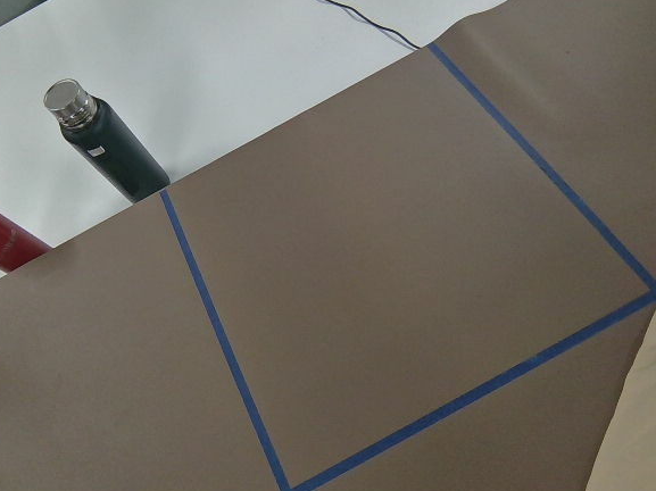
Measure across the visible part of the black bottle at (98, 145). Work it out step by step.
True span ≈ 6.5 cm
Opposite edges: (86, 158), (122, 123)
Span in pixels = √((122 - 86)² + (158 - 123)²) = 50 px
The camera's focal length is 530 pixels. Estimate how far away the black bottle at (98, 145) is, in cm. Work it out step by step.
Distance from the camera = focal length · true span / span in pixels = 530 · 6.5 / 50 = 68.9 cm
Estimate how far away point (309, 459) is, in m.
0.508
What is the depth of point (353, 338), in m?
0.548
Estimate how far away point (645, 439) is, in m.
0.448
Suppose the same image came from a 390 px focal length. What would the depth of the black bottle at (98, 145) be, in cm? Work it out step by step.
Distance from the camera = focal length · true span / span in pixels = 390 · 6.5 / 50 = 50.7 cm
